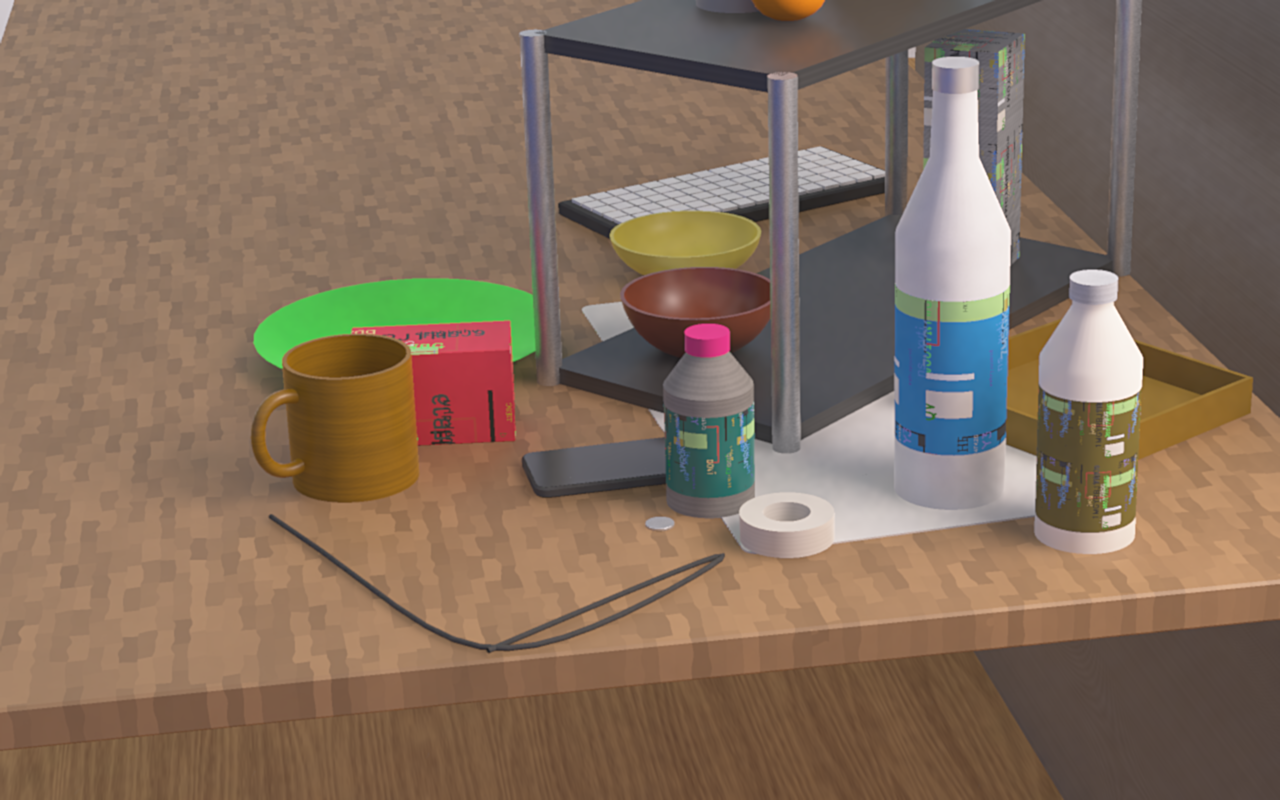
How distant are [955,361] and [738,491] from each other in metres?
0.172

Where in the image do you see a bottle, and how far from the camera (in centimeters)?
(951, 314), 167.3 centimeters

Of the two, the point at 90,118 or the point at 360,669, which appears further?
the point at 90,118

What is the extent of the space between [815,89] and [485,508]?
1127 millimetres

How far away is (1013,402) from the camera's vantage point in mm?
1893

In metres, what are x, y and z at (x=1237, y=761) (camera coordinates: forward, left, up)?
(2.536, -0.596, -0.361)

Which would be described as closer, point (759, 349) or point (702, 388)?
point (702, 388)

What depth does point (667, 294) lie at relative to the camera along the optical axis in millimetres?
2025

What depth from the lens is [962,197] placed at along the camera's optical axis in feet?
5.436

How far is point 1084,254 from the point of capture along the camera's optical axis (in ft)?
7.125

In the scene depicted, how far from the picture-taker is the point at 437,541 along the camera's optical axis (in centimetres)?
170.7

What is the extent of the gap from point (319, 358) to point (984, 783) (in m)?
1.611

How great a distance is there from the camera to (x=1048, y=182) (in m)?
2.992

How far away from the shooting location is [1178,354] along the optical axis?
1905 mm

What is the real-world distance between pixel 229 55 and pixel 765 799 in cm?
112.2

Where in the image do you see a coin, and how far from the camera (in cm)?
[659, 524], 171.6 cm

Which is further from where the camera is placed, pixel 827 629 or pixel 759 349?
pixel 759 349

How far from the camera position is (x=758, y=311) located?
1935 millimetres

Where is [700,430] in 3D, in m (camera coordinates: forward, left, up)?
(1.701, -0.040, -0.020)
